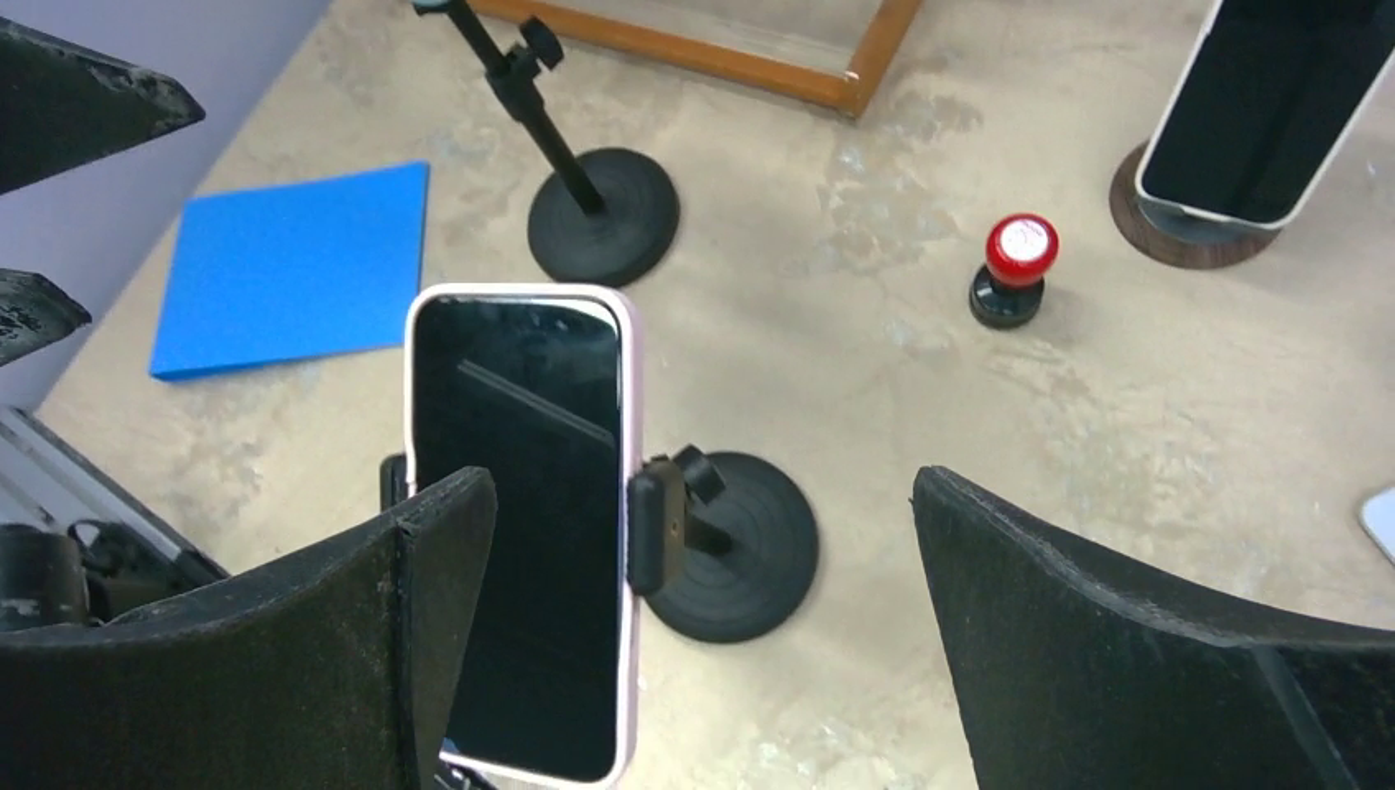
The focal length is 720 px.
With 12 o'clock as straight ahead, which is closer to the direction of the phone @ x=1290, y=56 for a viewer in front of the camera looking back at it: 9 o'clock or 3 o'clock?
9 o'clock

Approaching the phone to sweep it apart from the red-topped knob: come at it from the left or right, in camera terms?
left

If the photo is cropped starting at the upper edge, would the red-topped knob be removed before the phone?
no

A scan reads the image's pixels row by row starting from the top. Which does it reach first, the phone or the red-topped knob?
the phone

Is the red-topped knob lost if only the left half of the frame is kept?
yes

